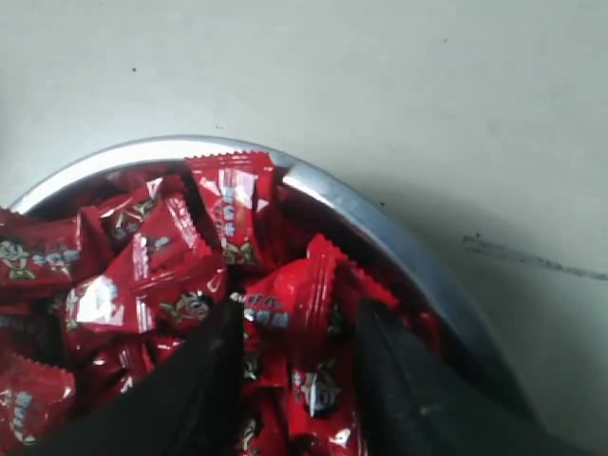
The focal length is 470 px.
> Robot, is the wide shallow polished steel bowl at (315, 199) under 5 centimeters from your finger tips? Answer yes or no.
Yes.
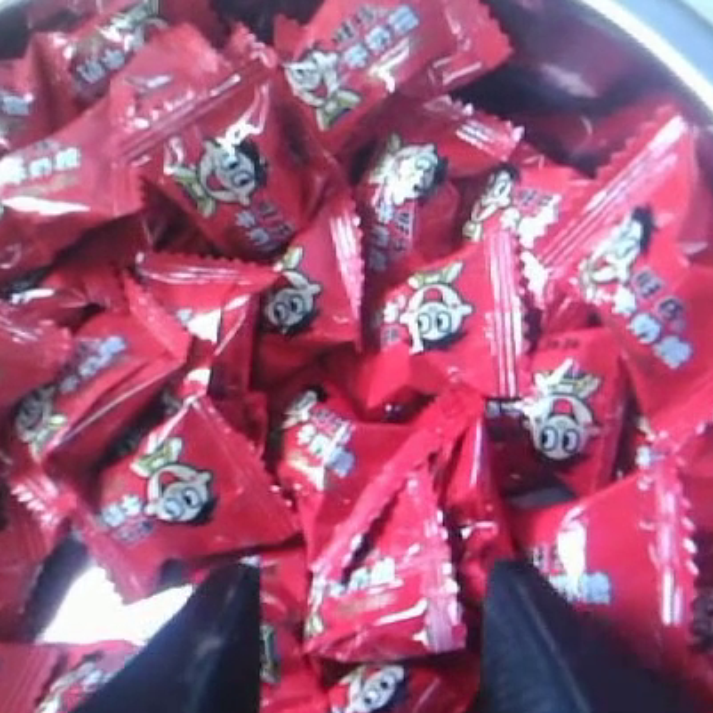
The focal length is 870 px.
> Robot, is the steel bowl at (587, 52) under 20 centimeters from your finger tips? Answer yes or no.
Yes.
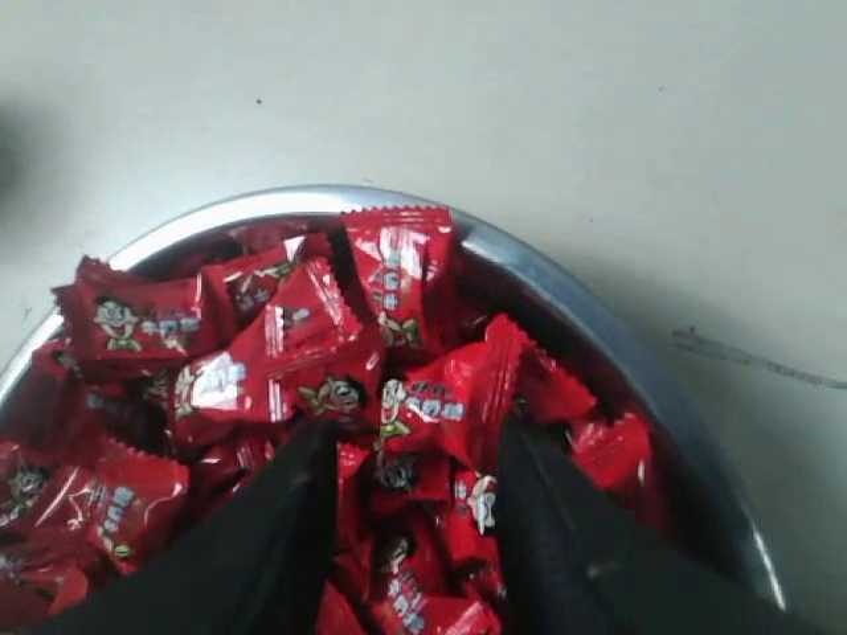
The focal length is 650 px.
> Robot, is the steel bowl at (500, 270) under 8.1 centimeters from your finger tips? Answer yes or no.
Yes.
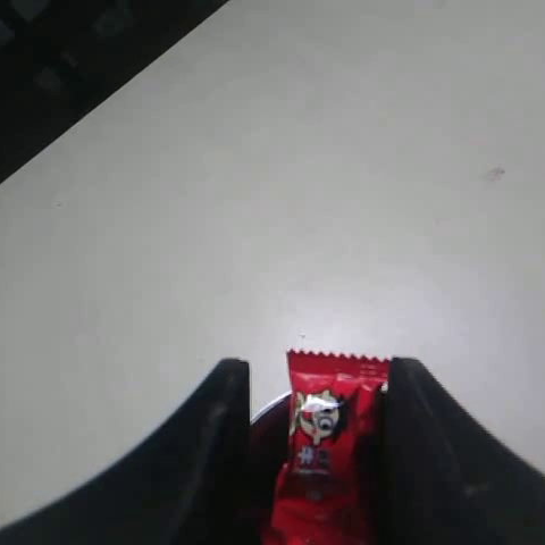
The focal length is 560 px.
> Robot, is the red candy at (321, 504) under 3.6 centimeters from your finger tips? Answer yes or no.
Yes.
